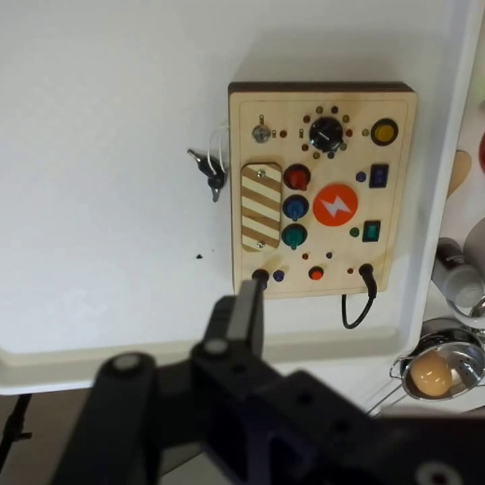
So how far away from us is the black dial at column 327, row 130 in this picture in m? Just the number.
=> 0.386
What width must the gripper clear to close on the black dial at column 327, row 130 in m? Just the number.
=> 0.026
